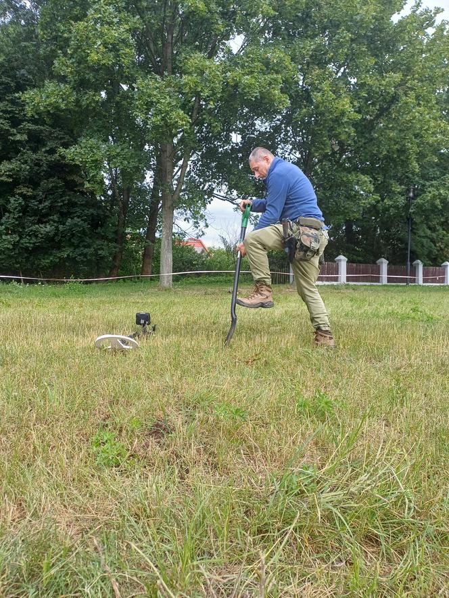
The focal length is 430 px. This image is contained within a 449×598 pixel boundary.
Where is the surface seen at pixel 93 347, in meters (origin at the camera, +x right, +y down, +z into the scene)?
(-1.27, 0.47, 4.16)

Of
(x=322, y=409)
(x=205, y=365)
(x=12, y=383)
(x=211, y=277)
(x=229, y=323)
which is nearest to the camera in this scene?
(x=322, y=409)

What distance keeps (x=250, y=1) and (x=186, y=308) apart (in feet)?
39.8

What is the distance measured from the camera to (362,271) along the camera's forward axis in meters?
27.1

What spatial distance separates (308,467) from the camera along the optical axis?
1.80m

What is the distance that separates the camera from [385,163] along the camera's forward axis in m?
20.1

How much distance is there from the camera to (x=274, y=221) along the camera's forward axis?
14.8ft

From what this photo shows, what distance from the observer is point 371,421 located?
231 centimetres

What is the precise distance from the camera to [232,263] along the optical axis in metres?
26.7

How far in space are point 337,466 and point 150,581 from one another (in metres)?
0.96

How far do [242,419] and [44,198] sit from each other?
20.1 meters

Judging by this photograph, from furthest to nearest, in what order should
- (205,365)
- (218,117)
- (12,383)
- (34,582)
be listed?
(218,117) > (205,365) > (12,383) > (34,582)

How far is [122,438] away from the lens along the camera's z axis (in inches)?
84.7

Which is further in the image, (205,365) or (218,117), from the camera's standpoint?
(218,117)

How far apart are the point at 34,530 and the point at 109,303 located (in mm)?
8162

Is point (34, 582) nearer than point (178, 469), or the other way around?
point (34, 582)

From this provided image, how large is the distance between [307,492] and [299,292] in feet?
11.2

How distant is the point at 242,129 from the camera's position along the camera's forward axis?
57.7 ft

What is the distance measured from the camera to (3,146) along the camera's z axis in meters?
19.5

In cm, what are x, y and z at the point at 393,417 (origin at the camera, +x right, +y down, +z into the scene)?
(95, 66, 240)

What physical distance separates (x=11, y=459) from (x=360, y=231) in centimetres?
3108

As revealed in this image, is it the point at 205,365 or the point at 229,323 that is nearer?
the point at 205,365

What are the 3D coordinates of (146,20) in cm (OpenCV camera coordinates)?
(-269, -958, 1478)
